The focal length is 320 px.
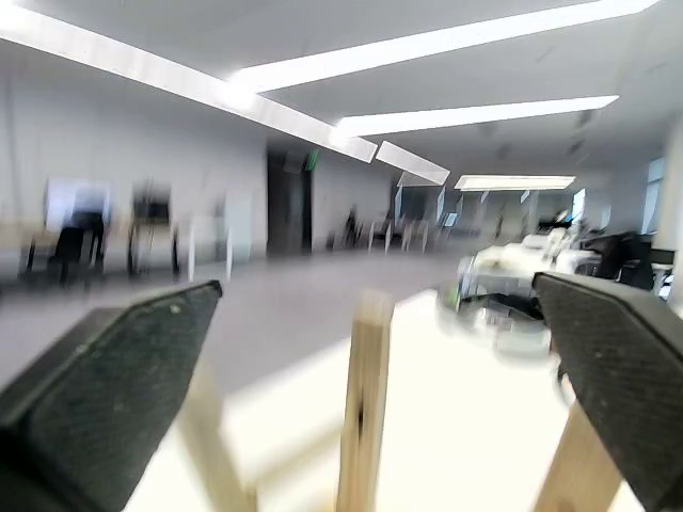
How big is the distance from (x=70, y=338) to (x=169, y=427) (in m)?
0.03

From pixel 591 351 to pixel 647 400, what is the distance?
0.63 inches

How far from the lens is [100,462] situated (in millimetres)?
53

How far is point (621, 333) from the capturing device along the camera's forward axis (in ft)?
0.21

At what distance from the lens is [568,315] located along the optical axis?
8.0 centimetres

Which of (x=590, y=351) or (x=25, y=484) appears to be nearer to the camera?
(x=25, y=484)

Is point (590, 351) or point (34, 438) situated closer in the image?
point (34, 438)

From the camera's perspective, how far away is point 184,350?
7.6cm

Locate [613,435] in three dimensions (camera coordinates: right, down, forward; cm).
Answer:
(5.1, 3.2, 6.4)

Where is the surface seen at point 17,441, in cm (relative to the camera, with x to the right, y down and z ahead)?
(-4.5, 2.3, 4.3)

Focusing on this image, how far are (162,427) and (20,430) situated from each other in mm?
29

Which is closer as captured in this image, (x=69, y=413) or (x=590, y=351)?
(x=69, y=413)

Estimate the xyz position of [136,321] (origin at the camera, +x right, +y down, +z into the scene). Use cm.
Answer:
(-4.2, 0.9, 6.2)

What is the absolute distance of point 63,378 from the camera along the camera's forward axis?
0.05m

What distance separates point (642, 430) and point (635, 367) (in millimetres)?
11

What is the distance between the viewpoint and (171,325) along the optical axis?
0.232 feet

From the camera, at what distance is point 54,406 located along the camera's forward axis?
47 mm

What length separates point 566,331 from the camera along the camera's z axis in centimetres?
8.1

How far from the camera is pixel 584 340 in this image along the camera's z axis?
0.242ft
